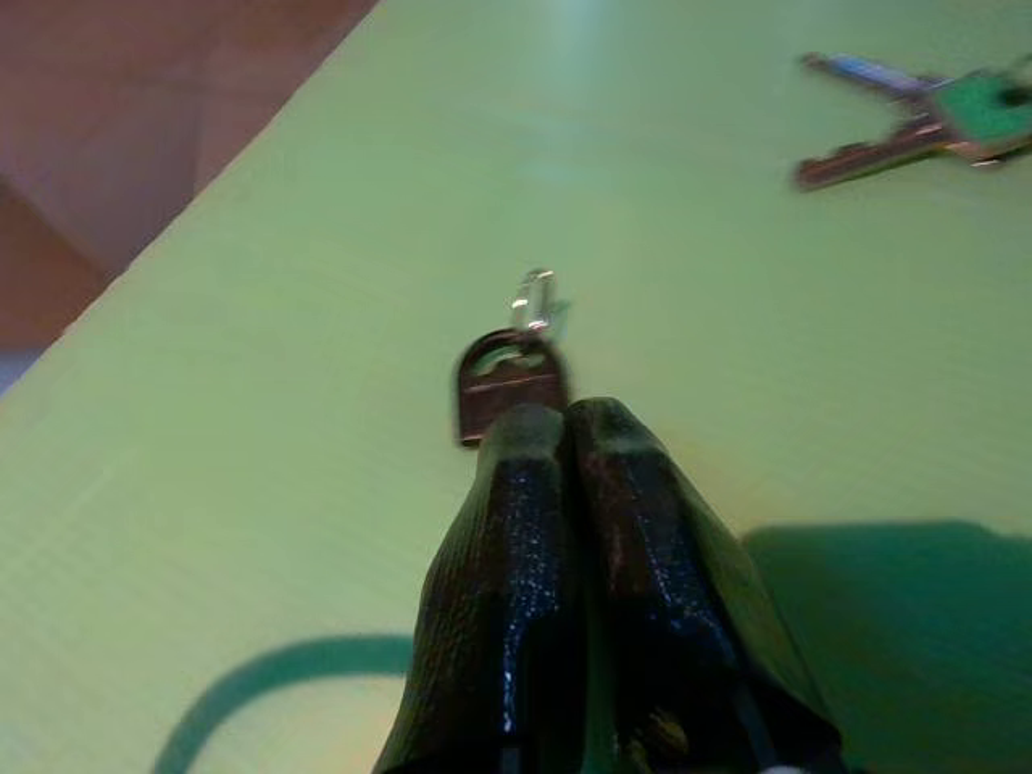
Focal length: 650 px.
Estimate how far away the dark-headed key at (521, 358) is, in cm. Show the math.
Physical size ≈ 2.1 cm
Endpoints: (460, 358), (563, 358)
Size in the image = 563 − 460 = 103 px
Distance from the camera = focal length × physical size ÷ size in the image = 650 × 2.1 ÷ 103 = 13.3 cm
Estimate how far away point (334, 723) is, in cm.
9.7
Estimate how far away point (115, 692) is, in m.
0.105
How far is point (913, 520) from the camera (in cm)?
10.2
